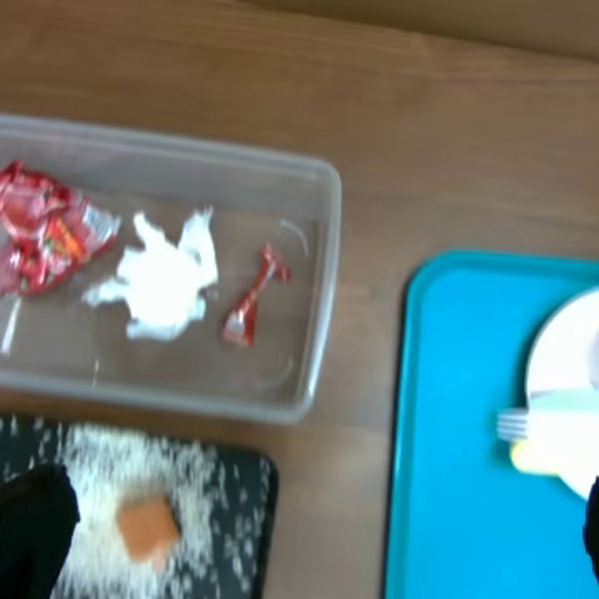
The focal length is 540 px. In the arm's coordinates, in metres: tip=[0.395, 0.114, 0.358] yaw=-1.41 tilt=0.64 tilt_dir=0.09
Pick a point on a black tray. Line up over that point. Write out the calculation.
Black tray: at (250, 533)
Where the gripper would land: (306, 419)
Gap right in the picture ≈ -0.043 m
Gap up in the picture ≈ -0.089 m
Picture right, in the arm's axes = (cos(yaw), sin(yaw)) = (cos(-1.41), sin(-1.41)) = (0.160, -0.987)
Picture up, in the arm's axes = (-sin(yaw), cos(yaw)) = (0.987, 0.160)
Move = gap right × picture right + gap up × picture up = -0.043 × (0.160, -0.987) + (-0.089) × (0.987, 0.160) = (-0.095, 0.028) m
Target = tip + move = (0.395, 0.114) + (-0.095, 0.028) = (0.300, 0.142) m
Distance to move = √((-0.095)² + 0.028²) = 0.099 m
Lined up to begin with (within 0.02 m)? 0.099 ≥ 0.02, so no
